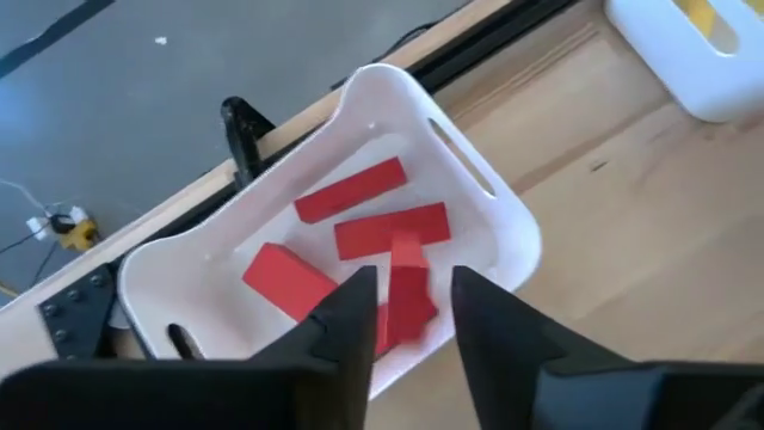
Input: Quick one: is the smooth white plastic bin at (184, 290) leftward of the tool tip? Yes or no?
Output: yes
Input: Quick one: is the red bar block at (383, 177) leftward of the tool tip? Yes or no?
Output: yes
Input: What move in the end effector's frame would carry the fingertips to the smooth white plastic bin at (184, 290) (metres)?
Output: left: 0.137, down: 0.071 and forward: 0.116
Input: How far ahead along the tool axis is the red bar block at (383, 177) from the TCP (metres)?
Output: 0.171
